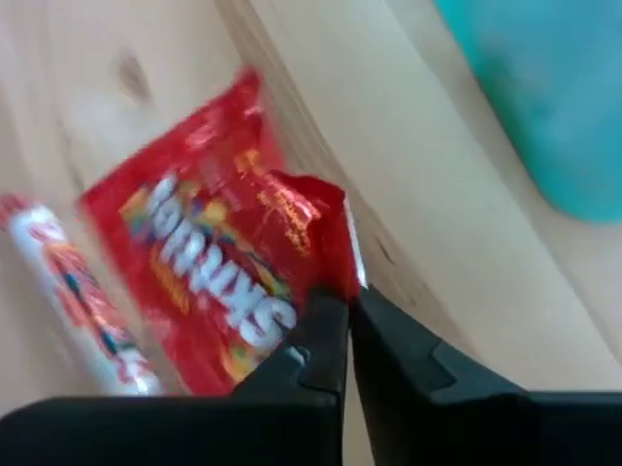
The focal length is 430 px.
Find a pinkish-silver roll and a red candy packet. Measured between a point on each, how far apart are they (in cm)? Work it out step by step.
Pinkish-silver roll: at (73, 298), depth ≈ 12.1 cm
Red candy packet: at (205, 270), depth ≈ 11.8 cm
Offset across the image ≈ 3.9 cm
Depth offset = 12.1 - 11.8 = 0.3 cm
Distance = sqrt(offset across the image^2 + depth offset^2) = sqrt(3.9^2 + 0.3^2) = 3.9 cm
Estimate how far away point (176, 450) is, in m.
0.036
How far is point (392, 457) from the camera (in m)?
0.076
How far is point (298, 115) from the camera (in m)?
0.143
